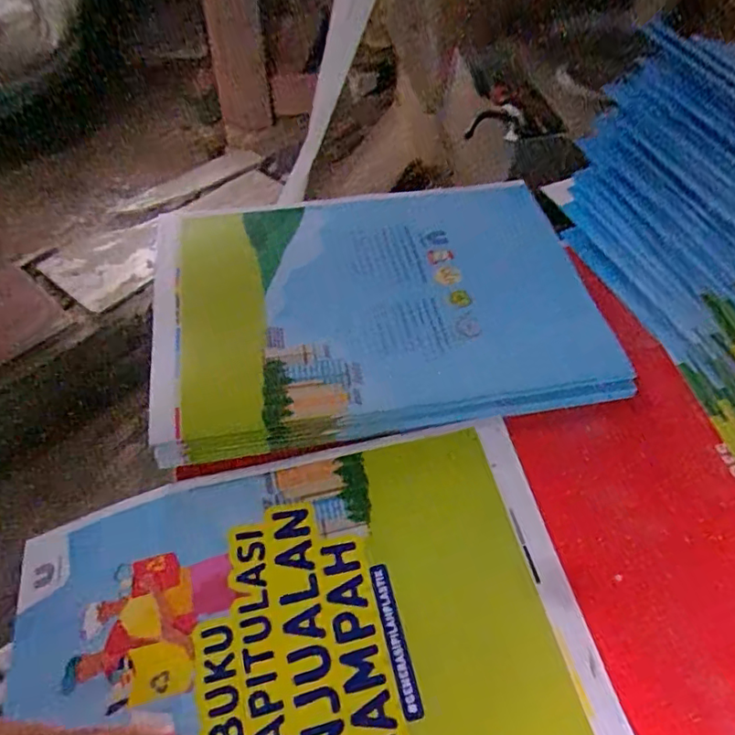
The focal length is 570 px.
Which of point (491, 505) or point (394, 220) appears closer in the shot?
point (491, 505)

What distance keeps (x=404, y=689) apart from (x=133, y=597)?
6.26 inches

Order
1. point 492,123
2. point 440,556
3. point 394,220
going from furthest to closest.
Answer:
point 492,123, point 394,220, point 440,556

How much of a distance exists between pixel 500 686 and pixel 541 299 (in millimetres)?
265

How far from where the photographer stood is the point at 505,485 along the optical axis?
14.07 inches

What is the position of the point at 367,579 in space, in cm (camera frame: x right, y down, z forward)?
(0.0, 12.1, 32.5)

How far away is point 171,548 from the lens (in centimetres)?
33.3

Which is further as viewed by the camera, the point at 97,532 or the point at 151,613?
the point at 97,532

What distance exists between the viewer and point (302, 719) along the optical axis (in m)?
0.286

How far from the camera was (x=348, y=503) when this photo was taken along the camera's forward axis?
0.348 metres

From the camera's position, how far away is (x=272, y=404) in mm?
367

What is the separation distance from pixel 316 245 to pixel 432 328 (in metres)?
0.115

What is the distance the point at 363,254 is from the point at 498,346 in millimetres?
124

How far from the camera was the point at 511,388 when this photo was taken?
1.291ft

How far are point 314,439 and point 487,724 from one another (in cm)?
18.2

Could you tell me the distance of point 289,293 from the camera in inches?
16.79

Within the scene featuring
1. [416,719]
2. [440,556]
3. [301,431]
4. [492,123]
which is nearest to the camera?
[416,719]

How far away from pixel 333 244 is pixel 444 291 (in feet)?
0.311

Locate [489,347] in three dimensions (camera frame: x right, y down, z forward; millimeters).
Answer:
(88, -14, 410)

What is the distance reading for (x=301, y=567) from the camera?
1.075 ft

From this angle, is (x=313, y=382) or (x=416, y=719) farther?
(x=313, y=382)

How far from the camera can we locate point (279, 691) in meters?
0.292

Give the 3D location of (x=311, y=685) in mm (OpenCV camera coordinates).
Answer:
(-29, 165, 294)
